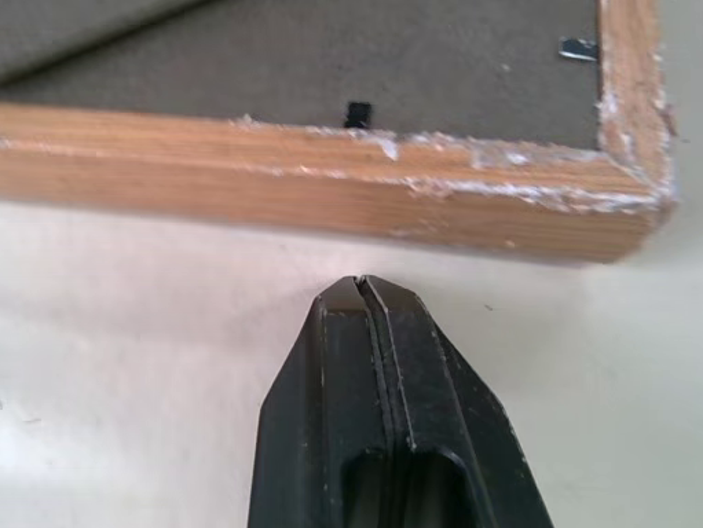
1. Give the depth of the point at x=391, y=399 relative to the camera. [millimeters] Answer in a sentence.
I'd estimate 65 mm.
2. Depth of the point at x=260, y=158 from the viewer (millimeters)? Tell me briefly.
Around 87 mm.
3. Roughly how far is the point at x=253, y=242 from the point at x=288, y=267 in the actual scene (millimeters)? Answer in a sentence.
It's about 9 mm.
